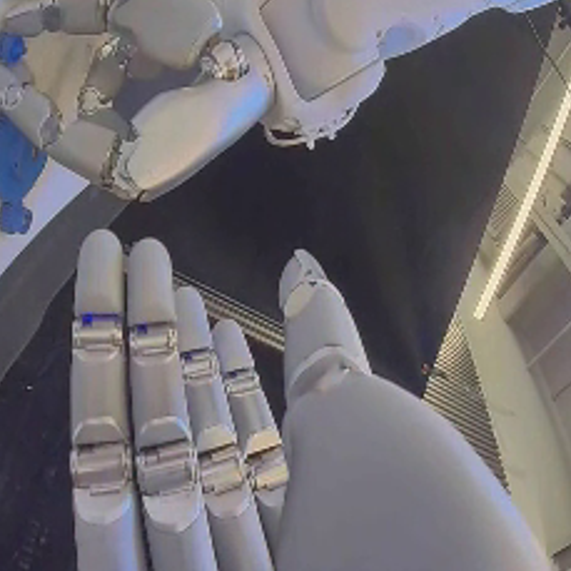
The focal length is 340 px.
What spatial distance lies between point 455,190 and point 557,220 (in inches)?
86.67

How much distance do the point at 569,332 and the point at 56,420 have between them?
3.12 metres

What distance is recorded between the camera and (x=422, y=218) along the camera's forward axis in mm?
1016

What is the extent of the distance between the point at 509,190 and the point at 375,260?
2.40 metres

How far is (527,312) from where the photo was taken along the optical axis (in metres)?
2.52

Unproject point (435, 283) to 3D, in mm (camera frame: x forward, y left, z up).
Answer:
(1083, -508, 20)

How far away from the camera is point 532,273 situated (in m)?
2.53

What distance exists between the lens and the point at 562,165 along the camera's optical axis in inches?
94.44

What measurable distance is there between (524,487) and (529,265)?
6.064 ft

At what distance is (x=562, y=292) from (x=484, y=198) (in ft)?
6.59

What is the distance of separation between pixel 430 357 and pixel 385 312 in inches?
9.62

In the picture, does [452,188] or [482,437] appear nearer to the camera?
[452,188]

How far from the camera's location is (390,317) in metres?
1.13

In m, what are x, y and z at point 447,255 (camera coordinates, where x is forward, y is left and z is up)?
(1.054, -0.538, 0.098)

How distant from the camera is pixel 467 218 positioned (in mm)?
1014

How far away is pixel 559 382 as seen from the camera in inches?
81.05

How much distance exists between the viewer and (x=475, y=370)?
179.2cm

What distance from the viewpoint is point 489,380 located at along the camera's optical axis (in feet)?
6.05

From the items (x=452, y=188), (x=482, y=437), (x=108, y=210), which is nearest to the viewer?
(x=108, y=210)

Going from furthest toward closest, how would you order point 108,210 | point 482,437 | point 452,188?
1. point 482,437
2. point 452,188
3. point 108,210

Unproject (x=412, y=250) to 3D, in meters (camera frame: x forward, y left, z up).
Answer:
(1.050, -0.408, 0.101)

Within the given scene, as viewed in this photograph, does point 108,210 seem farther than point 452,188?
No
